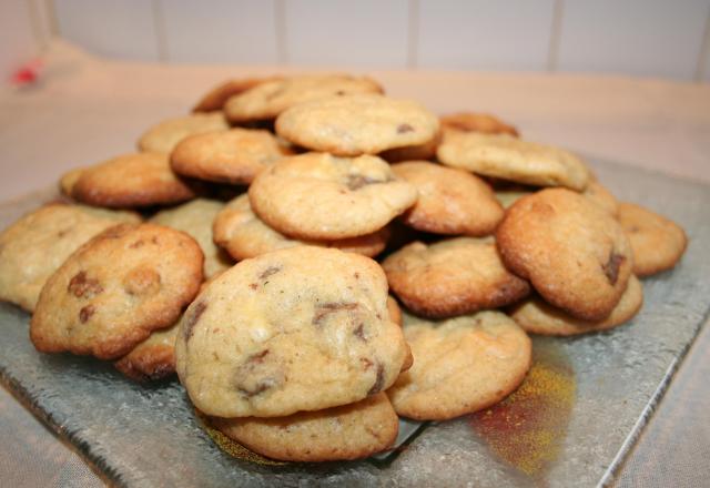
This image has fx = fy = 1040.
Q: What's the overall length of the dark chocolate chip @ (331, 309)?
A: About 1.4 cm.
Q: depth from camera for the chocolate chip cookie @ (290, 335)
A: About 31.4 cm.
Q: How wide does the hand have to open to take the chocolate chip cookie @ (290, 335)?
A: About 6.5 cm.
